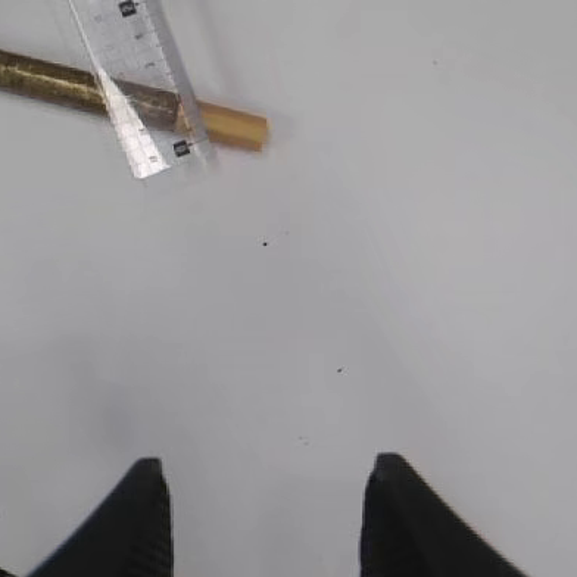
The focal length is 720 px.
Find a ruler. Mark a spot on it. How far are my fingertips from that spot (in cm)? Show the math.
Where the fingertips would meet: pixel (263, 477), depth ≈ 12.1 cm
Ruler: pixel (140, 72), depth ≈ 26.2 cm
Forward = object depth − fingertip depth = 26.2 − 12.1 = 14.1 cm
Right of the fingertips ≈ -4.6 cm
Down from the fingertips ≈ -11.7 cm
Straight-line distance = √(forward² + right² + down²) = √(14.1² + (-4.6)² + (-11.7)²) = 18.9 cm
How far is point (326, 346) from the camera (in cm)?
28.7
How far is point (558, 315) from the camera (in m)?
0.29
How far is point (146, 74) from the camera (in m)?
0.26
